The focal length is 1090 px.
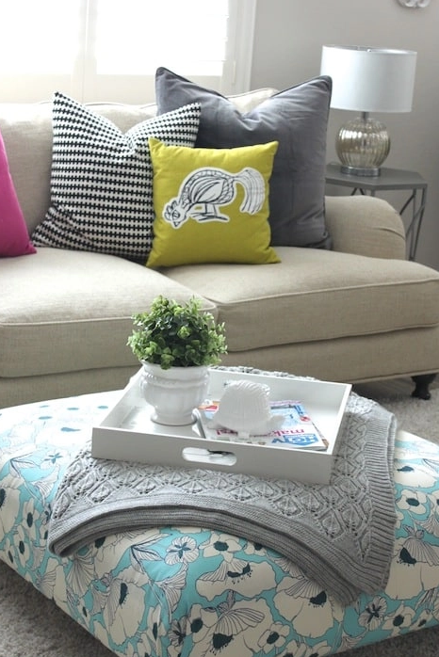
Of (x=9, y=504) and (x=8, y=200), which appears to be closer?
(x=9, y=504)

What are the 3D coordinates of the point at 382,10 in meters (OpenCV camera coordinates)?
(0.68, -1.32, 4.51)

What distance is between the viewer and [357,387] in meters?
3.65

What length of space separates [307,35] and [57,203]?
158 cm

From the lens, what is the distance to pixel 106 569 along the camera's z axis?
1806mm

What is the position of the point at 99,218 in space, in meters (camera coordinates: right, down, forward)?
(-0.36, -0.33, 3.26)

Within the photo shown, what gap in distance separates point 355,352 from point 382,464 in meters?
1.26

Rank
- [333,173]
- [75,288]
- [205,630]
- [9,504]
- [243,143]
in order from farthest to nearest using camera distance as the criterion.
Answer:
1. [333,173]
2. [243,143]
3. [75,288]
4. [9,504]
5. [205,630]

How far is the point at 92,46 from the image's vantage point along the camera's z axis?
12.6 ft

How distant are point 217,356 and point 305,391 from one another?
0.30m

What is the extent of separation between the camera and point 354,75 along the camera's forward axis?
156 inches

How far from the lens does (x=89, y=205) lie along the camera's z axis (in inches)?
128

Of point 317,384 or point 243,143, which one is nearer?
point 317,384

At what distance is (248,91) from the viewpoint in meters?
4.25

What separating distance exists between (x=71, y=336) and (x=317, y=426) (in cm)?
84

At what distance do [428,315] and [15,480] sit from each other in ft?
5.76

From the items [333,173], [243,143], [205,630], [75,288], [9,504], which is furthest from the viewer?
[333,173]

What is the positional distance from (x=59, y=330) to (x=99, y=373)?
0.18m

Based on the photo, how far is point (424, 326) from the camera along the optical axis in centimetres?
343

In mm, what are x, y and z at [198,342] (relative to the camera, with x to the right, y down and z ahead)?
(-40, 26, 2053)

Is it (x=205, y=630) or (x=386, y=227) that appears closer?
(x=205, y=630)

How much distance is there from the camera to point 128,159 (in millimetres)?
3244

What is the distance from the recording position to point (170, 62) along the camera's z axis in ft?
13.3
